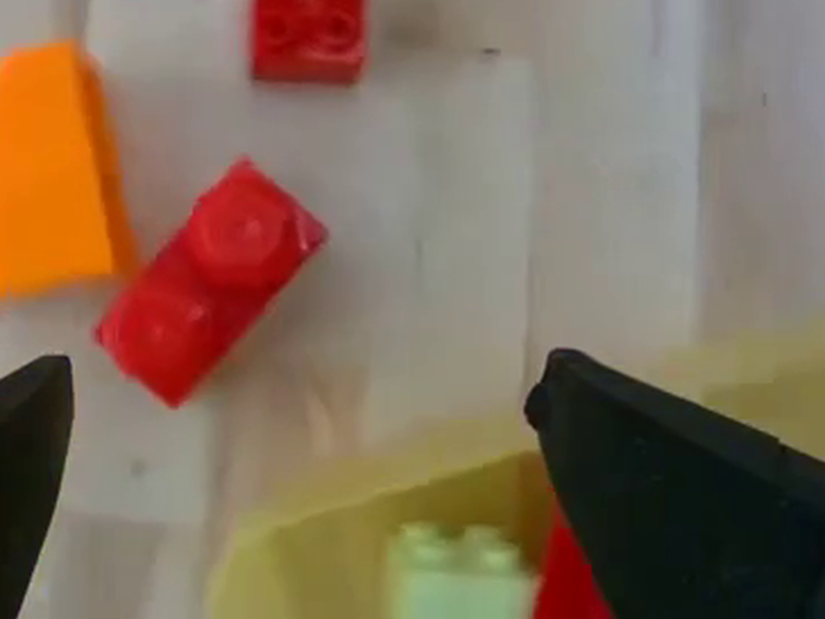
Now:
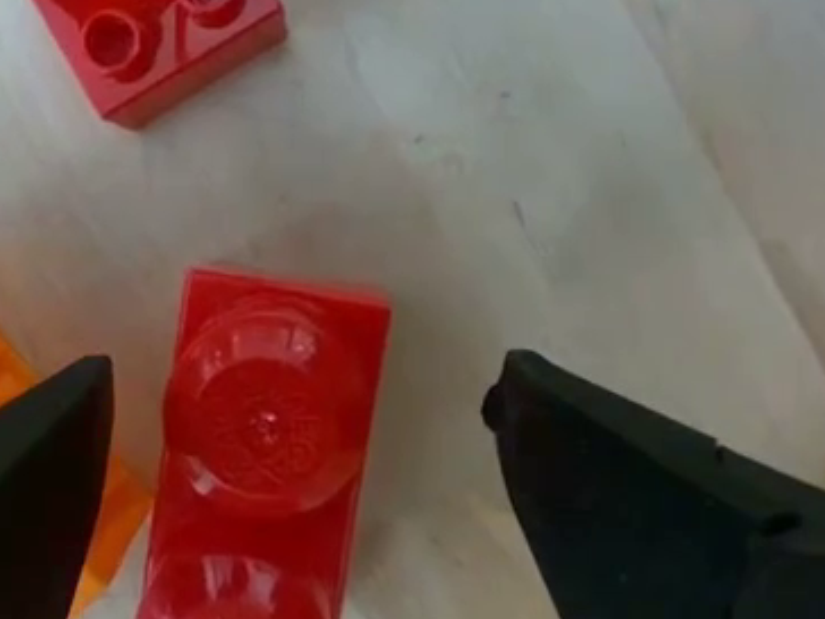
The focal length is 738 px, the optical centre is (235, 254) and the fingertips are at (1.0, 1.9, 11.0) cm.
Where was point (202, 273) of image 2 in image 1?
[249, 160]
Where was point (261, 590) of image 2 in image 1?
[195, 313]
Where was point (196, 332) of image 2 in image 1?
[228, 184]
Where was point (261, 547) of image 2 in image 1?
[205, 296]
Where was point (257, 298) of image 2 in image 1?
[270, 184]
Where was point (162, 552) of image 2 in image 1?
[149, 275]
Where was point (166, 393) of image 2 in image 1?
[201, 197]
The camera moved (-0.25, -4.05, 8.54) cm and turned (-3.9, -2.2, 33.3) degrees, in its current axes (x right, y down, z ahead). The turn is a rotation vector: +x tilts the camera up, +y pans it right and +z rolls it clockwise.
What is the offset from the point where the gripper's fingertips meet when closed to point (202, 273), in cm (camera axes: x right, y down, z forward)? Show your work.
In image 1: (249, 160)
Lens distortion: small
Corrected for the turn = (249, 160) rotated by (3.9, 2.2, -33.3) degrees = (207, 111)
Disparity in y = 111 - 273 = -162 px
Pixels from centre = 111 - 254 = -143 px
Depth = (focal length · move down - pixels from centre · move ahead) / disparity = (738 · (-4.05) - (-143) · 8.54) / (-162) = (-2988.9 - (-1221.22)) / (-162) = -1767.68 / (-162) = 10.9 cm
Right of the camera = (x - centre x) · depth / focal length = (202 - 235) · 10.9 / 738 = -0.5 cm
Down from the camera = (y - centre y) · depth / focal length = (273 - 254) · 10.9 / 738 = 0.3 cm
Offset = (right, down, depth) - fingertips = (-0.5, 0.3, 10.9) - (1.0, 1.9, 11.0) = (-1.5, -1.6, -0.1) cm
Between the fingers? maybe
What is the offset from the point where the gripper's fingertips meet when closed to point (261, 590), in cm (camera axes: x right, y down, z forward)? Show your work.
In image 1: (195, 313)
Lens distortion: small
Corrected for the turn = (195, 313) rotated by (3.9, 2.2, -33.3) degrees = (247, 270)
Disparity in y = 270 - 590 = -320 px
Pixels from centre = 270 - 254 = 16 px
Depth = (focal length · move down - pixels from centre · move ahead) / disparity = (738 · (-4.05) - 16 · 8.54) / (-320) = (-2988.9 - 136.64) / (-320) = -3125.54 / (-320) = 9.8 cm
Right of the camera = (x - centre x) · depth / focal length = (261 - 235) · 9.8 / 738 = 0.3 cm
Down from the camera = (y - centre y) · depth / focal length = (590 - 254) · 9.8 / 738 = 4.5 cm
Offset = (right, down, depth) - fingertips = (0.3, 4.5, 9.8) - (1.0, 1.9, 11.0) = (-0.7, 2.6, -1.2) cm
Between the fingers? no
